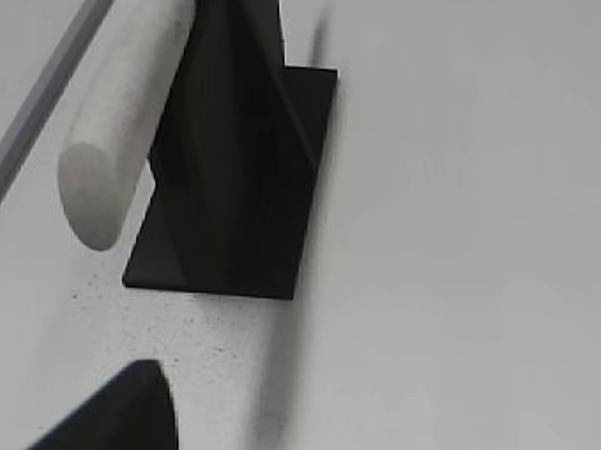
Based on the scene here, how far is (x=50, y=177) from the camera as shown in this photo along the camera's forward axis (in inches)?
18.25

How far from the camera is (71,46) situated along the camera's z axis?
51.7 cm

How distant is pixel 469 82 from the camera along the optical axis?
0.490 meters

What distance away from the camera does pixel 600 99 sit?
1.554ft

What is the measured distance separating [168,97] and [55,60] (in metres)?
0.216

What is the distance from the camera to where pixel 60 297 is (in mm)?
413

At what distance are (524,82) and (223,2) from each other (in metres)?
0.203

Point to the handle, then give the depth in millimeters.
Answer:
(121, 97), 272 millimeters

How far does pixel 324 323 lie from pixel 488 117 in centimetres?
16.0

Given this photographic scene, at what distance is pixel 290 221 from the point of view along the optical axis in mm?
428

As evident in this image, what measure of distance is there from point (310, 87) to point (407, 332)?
0.168 m

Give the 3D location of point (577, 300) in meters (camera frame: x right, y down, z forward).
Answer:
(0.128, 0.035, 0.390)

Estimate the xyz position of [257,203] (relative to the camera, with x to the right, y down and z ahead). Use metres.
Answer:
(-0.021, -0.010, 0.436)

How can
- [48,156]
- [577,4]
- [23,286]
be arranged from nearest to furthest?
1. [23,286]
2. [48,156]
3. [577,4]

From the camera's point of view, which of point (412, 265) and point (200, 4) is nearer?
point (200, 4)

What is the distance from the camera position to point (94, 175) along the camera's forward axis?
257 mm

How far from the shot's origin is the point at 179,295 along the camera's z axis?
1.341 ft

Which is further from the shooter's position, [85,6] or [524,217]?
[85,6]
